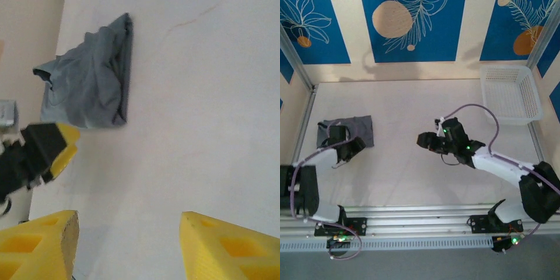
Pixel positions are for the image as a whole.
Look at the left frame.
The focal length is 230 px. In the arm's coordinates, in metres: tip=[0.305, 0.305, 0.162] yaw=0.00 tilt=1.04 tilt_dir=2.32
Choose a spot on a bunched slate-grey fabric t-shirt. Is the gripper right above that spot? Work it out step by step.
Bunched slate-grey fabric t-shirt: at (93, 81)
Where the gripper would land: (264, 206)
Gap right in the image ≈ -0.196 m
Gap up in the image ≈ 0.170 m
Image right, in the arm's axes = (cos(yaw), sin(yaw)) = (cos(0.00), sin(0.00)) = (1.000, 0.000)
Image up, in the arm's axes = (-sin(yaw), cos(yaw)) = (0.000, 1.000)
Move = gap right × image right + gap up × image up = -0.196 × (1.000, 0.000) + 0.170 × (0.000, 1.000) = (-0.196, 0.170) m
New position = tip + move = (0.305, 0.305) + (-0.196, 0.170) = (0.109, 0.475) m
Distance to move = √((-0.196)² + 0.170²) = 0.259 m
Lined up (within 0.02 m)? 0.259 ≥ 0.02, so no
